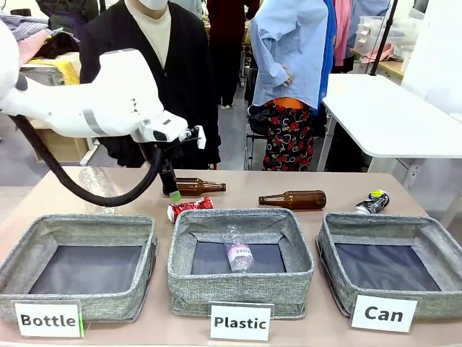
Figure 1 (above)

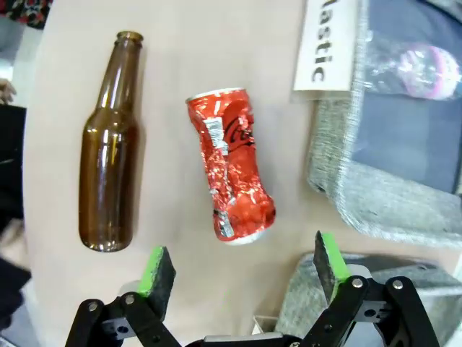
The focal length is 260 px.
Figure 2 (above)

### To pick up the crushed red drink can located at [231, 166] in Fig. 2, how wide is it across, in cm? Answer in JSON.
{"result_cm": 4.4}

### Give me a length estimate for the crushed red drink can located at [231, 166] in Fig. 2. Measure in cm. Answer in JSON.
{"result_cm": 12.1}

